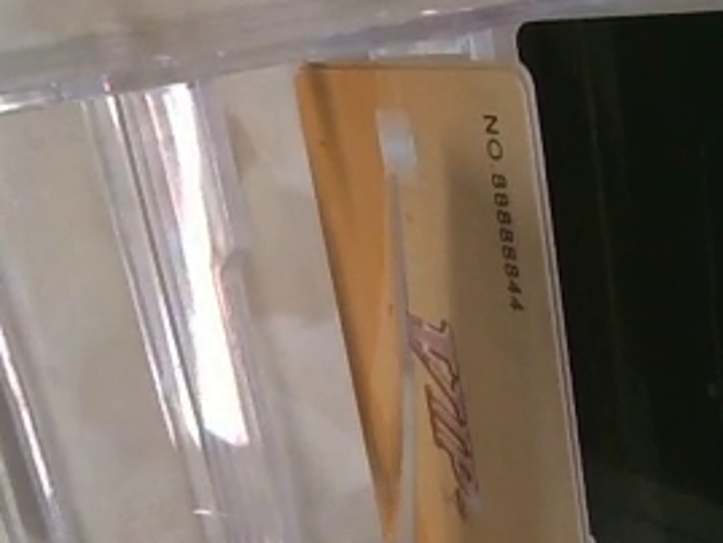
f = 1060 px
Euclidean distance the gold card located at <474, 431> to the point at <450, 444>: 7 millimeters
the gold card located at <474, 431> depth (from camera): 143 millimeters
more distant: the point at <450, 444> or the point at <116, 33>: the point at <116, 33>
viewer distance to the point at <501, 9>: 182 millimeters
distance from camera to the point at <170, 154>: 179 millimeters
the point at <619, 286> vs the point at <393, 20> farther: the point at <393, 20>
